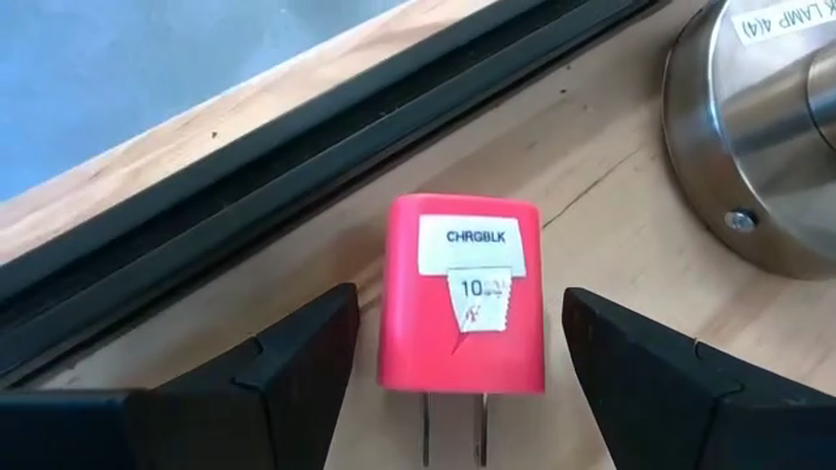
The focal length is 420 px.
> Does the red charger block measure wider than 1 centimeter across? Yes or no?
yes
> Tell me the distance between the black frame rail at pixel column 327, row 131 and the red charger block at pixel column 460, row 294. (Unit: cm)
It comes to 5.0 centimeters.
